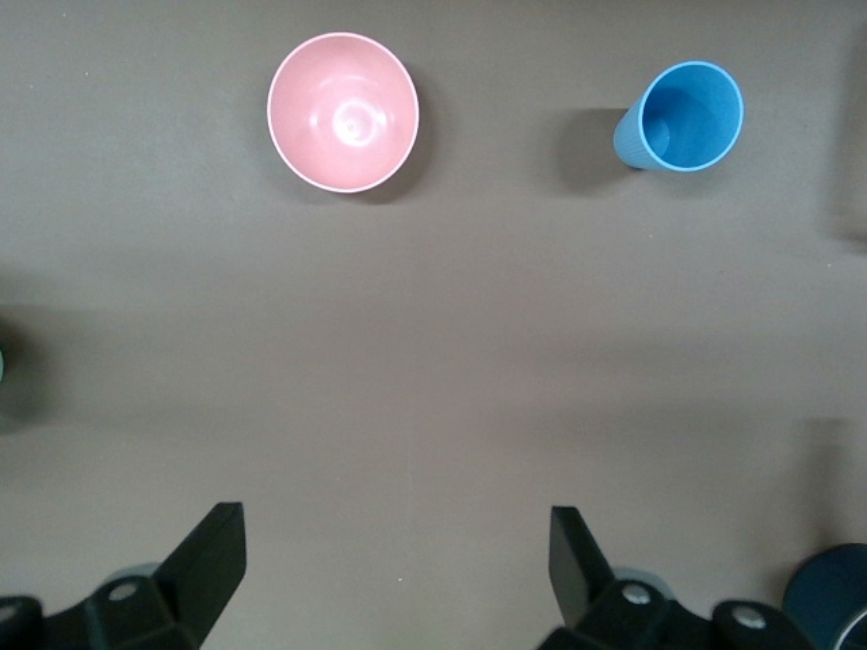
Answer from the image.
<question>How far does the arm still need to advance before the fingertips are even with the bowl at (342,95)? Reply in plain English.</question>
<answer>Approx. 36.5 cm.</answer>
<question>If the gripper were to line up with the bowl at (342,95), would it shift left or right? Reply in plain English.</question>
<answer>Left, that's it.</answer>
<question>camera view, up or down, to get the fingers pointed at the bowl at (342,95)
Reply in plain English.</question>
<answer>Up, toward the bowl at (342,95).</answer>
